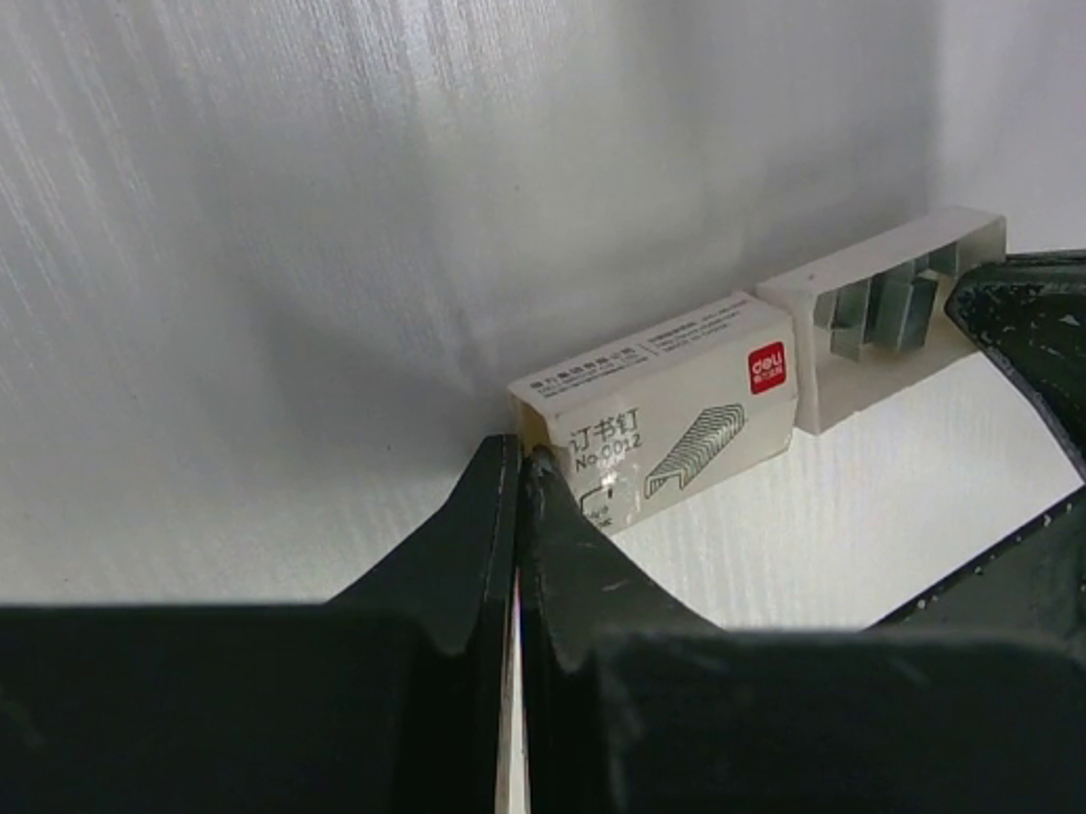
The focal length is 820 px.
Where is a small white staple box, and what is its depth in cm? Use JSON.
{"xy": [678, 405], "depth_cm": 14.2}
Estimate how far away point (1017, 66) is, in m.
0.174
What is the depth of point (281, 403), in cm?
12.7
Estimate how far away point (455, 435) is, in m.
0.144
